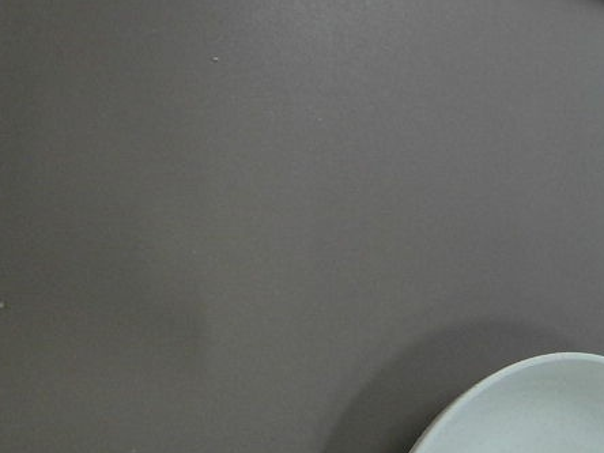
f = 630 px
**Range to point (576, 426) in centimeters? Roughly is fine.**
29

**camera to point (565, 433) distance pls
Measure in centimeters. Roughly is fine.**
29

**how far is point (565, 433) from point (513, 319) in real life
Measure in centimeters. Roughly is fine.**
6

**For this image, is the camera closer to point (407, 172) or not, when compared with point (90, 426)?**
no

**Determine whether point (513, 319) or point (52, 177) is closer to the camera.**
point (52, 177)

**Depth of point (423, 208) from the viewer in centimeters? Roughly is fine.**
28

**If you measured straight from point (90, 426) to point (423, 208) with a ruler, what would you get in centimeters? Roughly is fine.**
16

